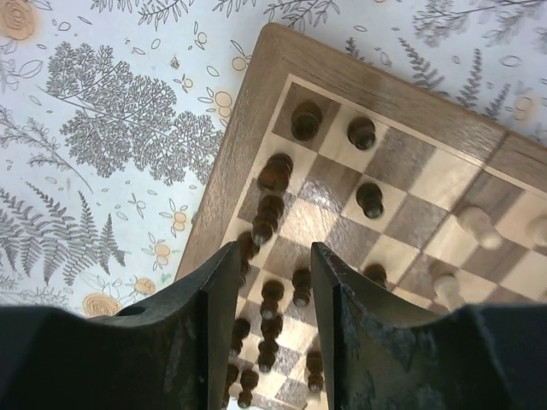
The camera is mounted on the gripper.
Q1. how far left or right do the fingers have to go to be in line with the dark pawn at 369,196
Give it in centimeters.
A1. Approximately 5.4 centimeters right.

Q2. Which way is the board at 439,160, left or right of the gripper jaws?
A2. The answer is right.

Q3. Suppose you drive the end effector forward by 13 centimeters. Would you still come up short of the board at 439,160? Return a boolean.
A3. false

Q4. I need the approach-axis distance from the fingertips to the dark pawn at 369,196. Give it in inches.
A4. Something like 1.8 inches.

